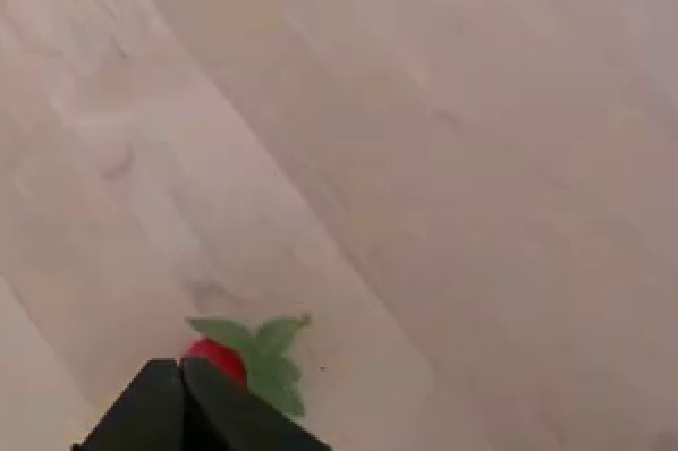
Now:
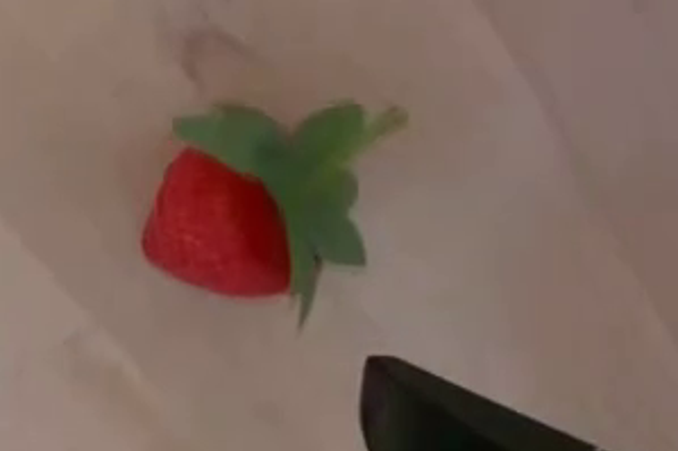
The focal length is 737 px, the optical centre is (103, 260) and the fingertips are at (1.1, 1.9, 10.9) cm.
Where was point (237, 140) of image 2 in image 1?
[225, 334]
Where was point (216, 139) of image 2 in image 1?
[214, 332]
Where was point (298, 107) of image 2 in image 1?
[260, 324]
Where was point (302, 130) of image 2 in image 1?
[261, 331]
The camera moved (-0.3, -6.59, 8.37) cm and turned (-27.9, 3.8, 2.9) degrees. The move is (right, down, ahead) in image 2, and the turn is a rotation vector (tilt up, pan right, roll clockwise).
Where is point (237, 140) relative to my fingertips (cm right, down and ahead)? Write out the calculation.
Match in image 1: (225, 334)
Lens distortion: small
With the camera's turn undone = (225, 334) rotated by (27.9, -3.8, -2.9) degrees = (176, -45)
Shift in y = -45 − 140 = -185 px
Pixels from centre = -45 − 260 = -305 px
Depth = (focal length × move down − pixels from centre × move ahead) ÷ shift = (737 × (-6.59) − (-305) × 8.37) ÷ (-185) = (-4856.83 − (-2552.85)) ÷ (-185) = -2303.98 ÷ (-185) = 12.5 cm
Right of the camera = (x − centre x) × depth ÷ focal length = (237 − 103) × 12.5 ÷ 737 = 2.3 cm
Down from the camera = (y − centre y) × depth ÷ focal length = (140 − 260) × 12.5 ÷ 737 = -2.0 cm
From the fingertips = (right, down, depth) − fingertips = (2.3, -2.0, 12.5) − (1.1, 1.9, 10.9) = (1.2, -3.9, 1.6) cm
Between the fingers? no
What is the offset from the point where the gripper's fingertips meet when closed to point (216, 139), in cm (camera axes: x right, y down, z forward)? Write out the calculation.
Match in image 1: (214, 332)
Lens distortion: small
With the camera's turn undone = (214, 332) rotated by (27.9, -3.8, -2.9) degrees = (164, -47)
Shift in y = -47 − 139 = -186 px
Pixels from centre = -47 − 260 = -307 px
Depth = (focal length × move down − pixels from centre × move ahead) ÷ shift = (737 × (-6.59) − (-307) × 8.37) ÷ (-186) = (-4856.83 − (-2569.59)) ÷ (-186) = -2287.24 ÷ (-186) = 12.3 cm
Right of the camera = (x − centre x) × depth ÷ focal length = (216 − 103) × 12.3 ÷ 737 = 1.9 cm
Down from the camera = (y − centre y) × depth ÷ focal length = (139 − 260) × 12.3 ÷ 737 = -2.0 cm
From the fingertips = (right, down, depth) − fingertips = (1.9, -2.0, 12.3) − (1.1, 1.9, 10.9) = (0.8, -3.9, 1.4) cm
Between the fingers? no
